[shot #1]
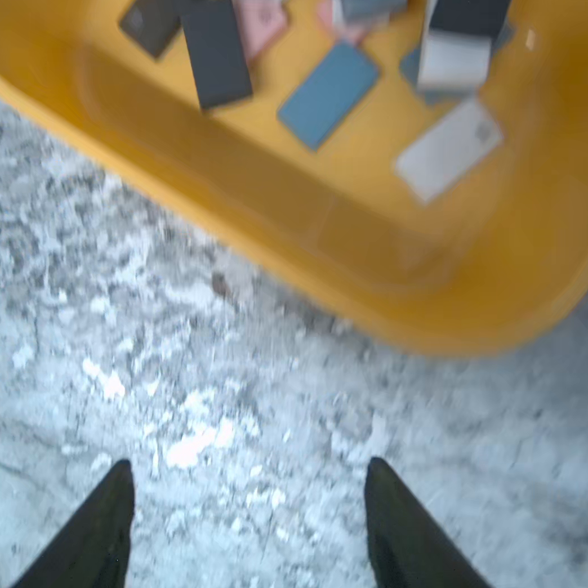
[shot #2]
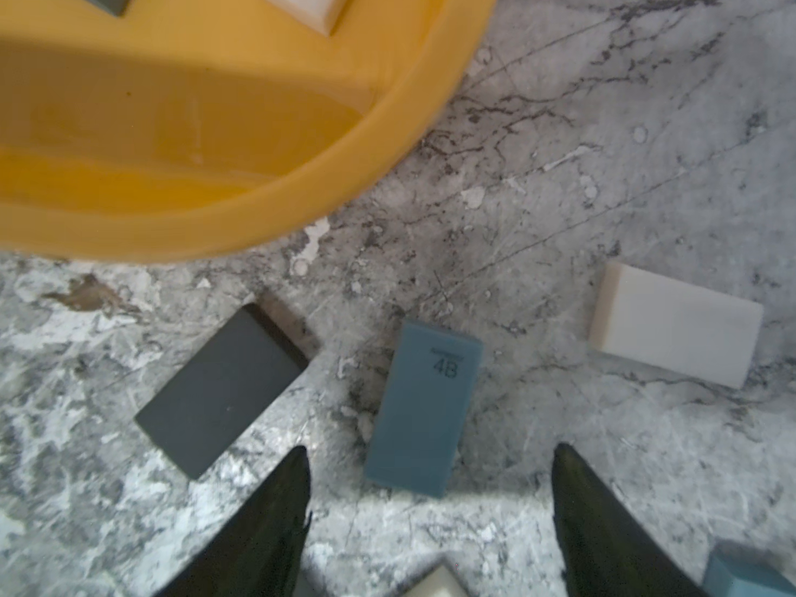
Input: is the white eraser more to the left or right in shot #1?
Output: right
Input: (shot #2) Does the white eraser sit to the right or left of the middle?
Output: right
